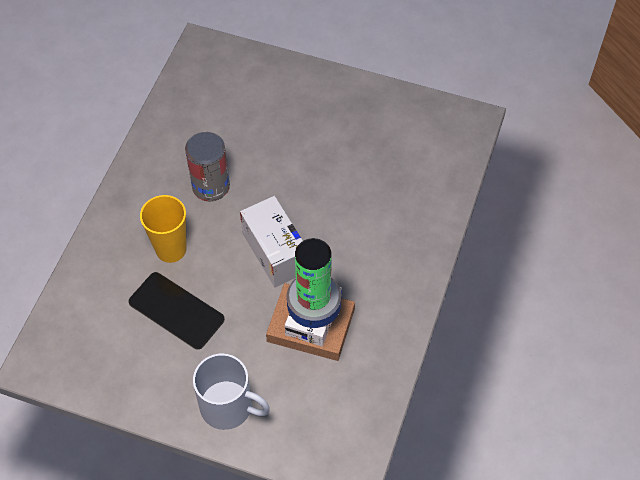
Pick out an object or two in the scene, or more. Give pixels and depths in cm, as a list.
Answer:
- cup [165,220]: 183.8 cm
- can [313,273]: 159.0 cm

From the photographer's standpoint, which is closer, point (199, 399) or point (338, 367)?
point (199, 399)

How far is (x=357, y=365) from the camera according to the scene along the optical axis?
1757mm

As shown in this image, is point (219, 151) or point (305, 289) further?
point (219, 151)

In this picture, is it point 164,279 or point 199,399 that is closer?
point 199,399

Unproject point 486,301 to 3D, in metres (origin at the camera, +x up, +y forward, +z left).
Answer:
(-0.140, 2.510, -0.379)

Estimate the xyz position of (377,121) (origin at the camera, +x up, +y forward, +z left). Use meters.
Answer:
(0.216, 2.005, -0.105)

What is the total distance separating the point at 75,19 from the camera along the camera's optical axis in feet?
9.670

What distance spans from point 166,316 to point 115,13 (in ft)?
4.620

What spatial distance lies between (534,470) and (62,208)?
124.9 cm

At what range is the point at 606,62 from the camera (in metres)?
2.712

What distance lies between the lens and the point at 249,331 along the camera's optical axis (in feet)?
5.867

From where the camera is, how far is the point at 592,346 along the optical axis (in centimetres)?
245.2

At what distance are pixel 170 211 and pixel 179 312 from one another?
0.550 ft

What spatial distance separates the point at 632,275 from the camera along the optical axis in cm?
254.4

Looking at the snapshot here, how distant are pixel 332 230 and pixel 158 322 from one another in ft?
1.101

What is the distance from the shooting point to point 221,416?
1655 millimetres

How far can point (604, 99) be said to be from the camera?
2795mm
